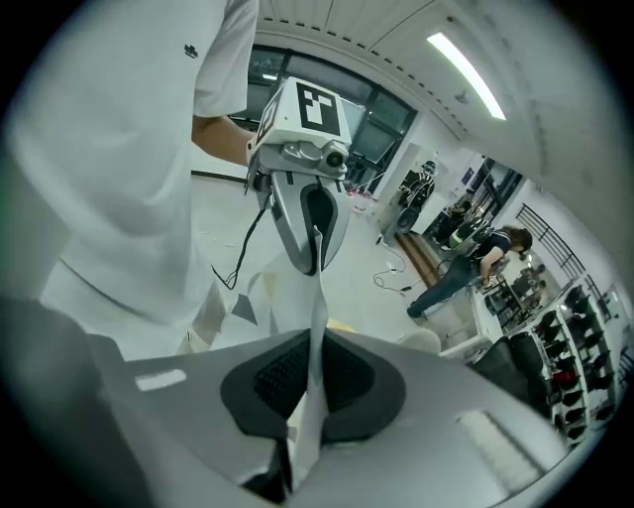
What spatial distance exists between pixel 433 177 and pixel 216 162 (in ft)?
12.39

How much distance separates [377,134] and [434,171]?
144.4 centimetres

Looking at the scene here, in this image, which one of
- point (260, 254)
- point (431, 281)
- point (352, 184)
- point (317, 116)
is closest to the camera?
point (317, 116)

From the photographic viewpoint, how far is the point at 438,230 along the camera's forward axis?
3.39m

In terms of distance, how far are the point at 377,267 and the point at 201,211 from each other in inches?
102.41

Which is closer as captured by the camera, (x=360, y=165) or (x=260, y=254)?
(x=260, y=254)

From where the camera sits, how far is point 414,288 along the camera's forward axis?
2070 mm

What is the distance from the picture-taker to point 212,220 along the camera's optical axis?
5.373 ft

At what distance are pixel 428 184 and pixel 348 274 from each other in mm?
1872

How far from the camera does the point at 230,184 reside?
2400mm

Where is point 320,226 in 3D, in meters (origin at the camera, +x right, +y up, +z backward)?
(0.004, 0.031, -0.161)

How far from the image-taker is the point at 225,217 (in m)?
1.76

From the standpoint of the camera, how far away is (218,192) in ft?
6.89

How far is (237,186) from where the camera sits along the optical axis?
243.1 centimetres

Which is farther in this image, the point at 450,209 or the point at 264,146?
the point at 450,209

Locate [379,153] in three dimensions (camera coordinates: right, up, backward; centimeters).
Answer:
(136.6, 222.7, -275.1)

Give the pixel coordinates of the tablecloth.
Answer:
(315,326)

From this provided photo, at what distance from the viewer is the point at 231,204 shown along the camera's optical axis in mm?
1991
